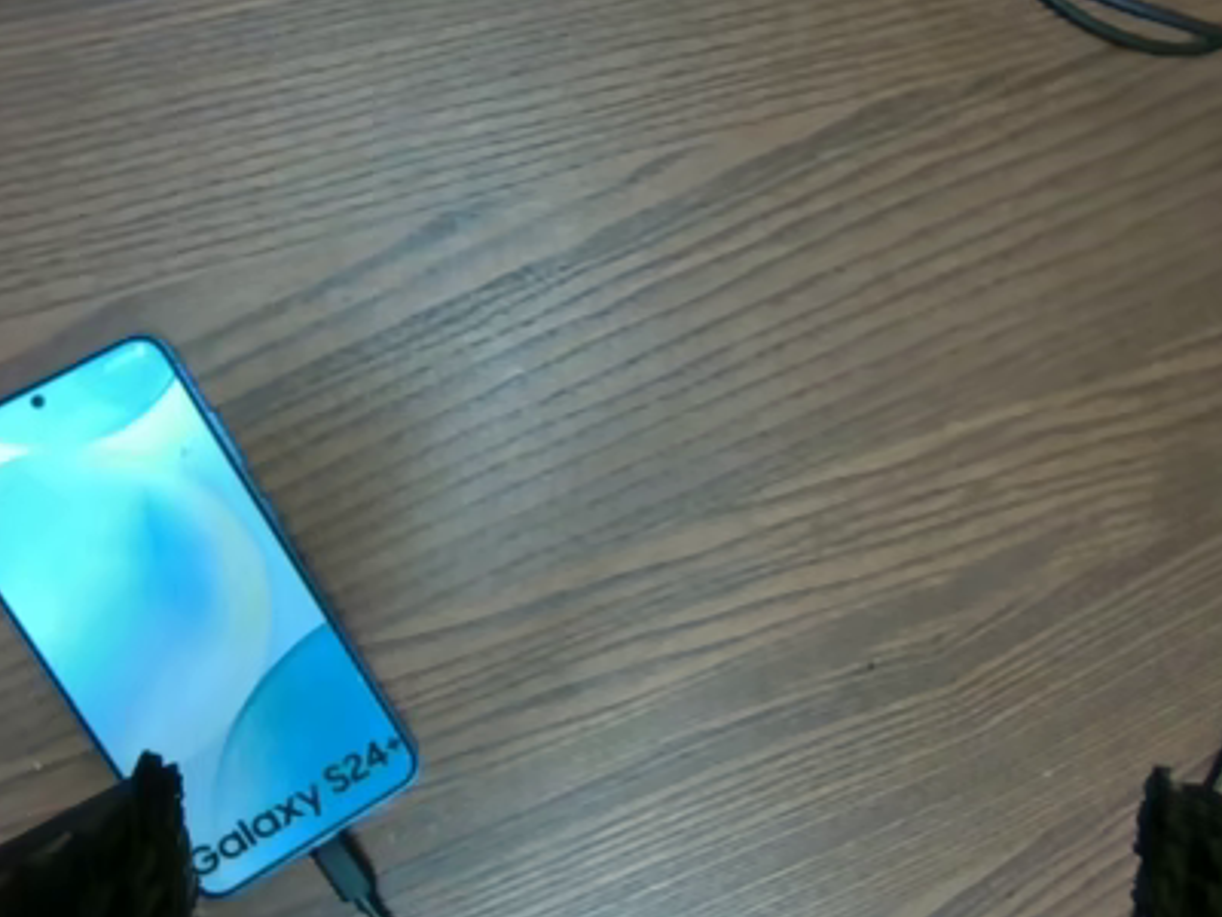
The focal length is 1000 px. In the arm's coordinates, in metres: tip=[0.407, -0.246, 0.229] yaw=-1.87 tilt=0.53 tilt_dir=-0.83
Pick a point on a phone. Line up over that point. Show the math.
Phone: pixel (90, 487)
Going straight down, the gripper lands at: (451, 576)
Offset right in the image: about -0.103 m
Offset up in the image: about 0.028 m
Image right, in the arm's axes = (cos(yaw), sin(yaw)) = (cos(-1.87), sin(-1.87)) = (-0.295, -0.956)
Image up, in the arm's axes = (-sin(yaw), cos(yaw)) = (0.956, -0.295)
Move = offset right * image right + offset up * image up = -0.103 * (-0.295, -0.956) + 0.028 * (0.956, -0.295) = (0.057, 0.090) m
Goal = tip + move = (0.407, -0.246) + (0.057, 0.090) = (0.464, -0.156) m
Distance to move = sqrt(0.057^2 + 0.090^2) = 0.107 m
Lined up before the move (within 0.02 m)? 0.107 >= 0.02, so no
